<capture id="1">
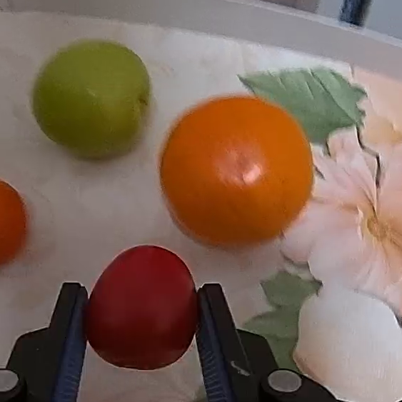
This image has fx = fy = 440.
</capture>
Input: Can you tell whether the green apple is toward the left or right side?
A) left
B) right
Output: A) left
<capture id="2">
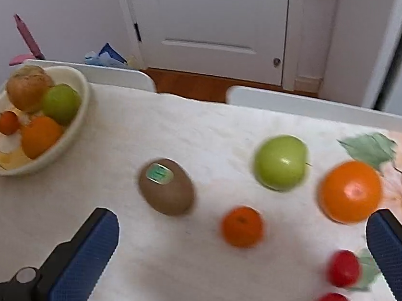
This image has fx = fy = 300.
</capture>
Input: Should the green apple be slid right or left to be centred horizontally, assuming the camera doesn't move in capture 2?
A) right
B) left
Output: B) left
